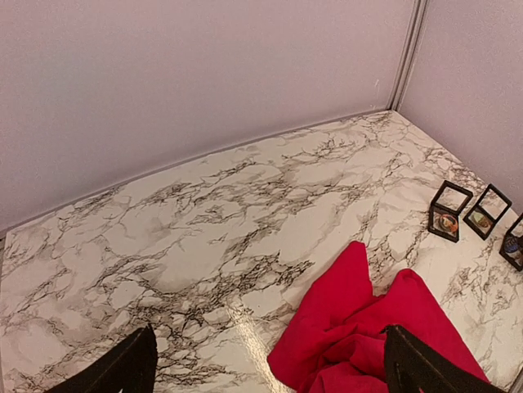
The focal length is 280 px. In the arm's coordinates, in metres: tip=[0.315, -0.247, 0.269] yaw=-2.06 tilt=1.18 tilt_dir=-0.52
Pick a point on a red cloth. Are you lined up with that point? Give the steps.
Red cloth: at (329, 351)
Spot straight below the gripper: (256, 391)
Offset right in the image ≈ 0.083 m
Offset up in the image ≈ 0.041 m
Image right, in the arm's axes = (cos(yaw), sin(yaw)) = (cos(-2.06), sin(-2.06)) = (-0.470, -0.883)
Image up, in the arm's axes = (-sin(yaw), cos(yaw)) = (0.883, -0.470)
Move = offset right × image right + offset up × image up = 0.083 × (-0.470, -0.883) + 0.041 × (0.883, -0.470) = (-0.003, -0.093) m
Target = tip + move = (0.315, -0.247) + (-0.003, -0.093) = (0.312, -0.340) m
Length of the move = √((-0.003)² + (-0.093)²) = 0.093 m
Lined up (within 0.02 m)? 0.093 ≥ 0.02, so no
